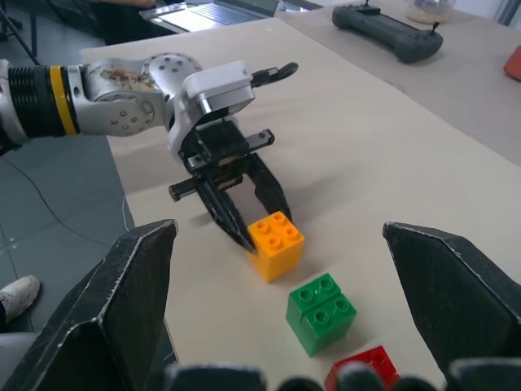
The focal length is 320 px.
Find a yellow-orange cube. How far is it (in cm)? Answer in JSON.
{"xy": [275, 242], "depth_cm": 23.2}
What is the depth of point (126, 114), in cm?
27.7
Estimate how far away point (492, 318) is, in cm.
6.1
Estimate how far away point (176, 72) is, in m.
0.28
